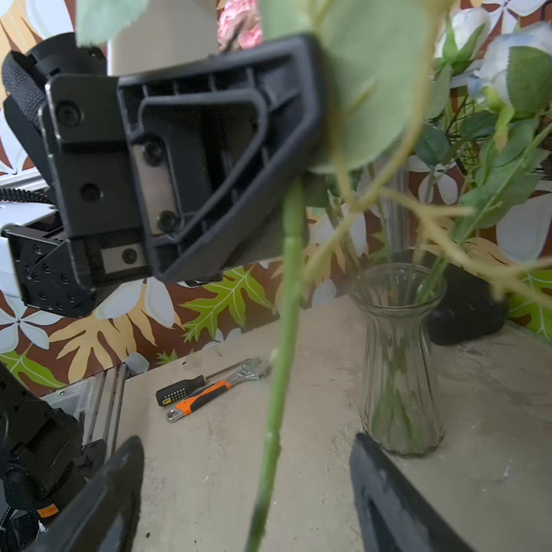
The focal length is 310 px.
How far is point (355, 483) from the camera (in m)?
0.092
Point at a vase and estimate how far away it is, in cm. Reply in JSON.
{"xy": [398, 409], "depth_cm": 37.6}
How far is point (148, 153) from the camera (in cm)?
10.1
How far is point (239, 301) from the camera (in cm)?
74.8
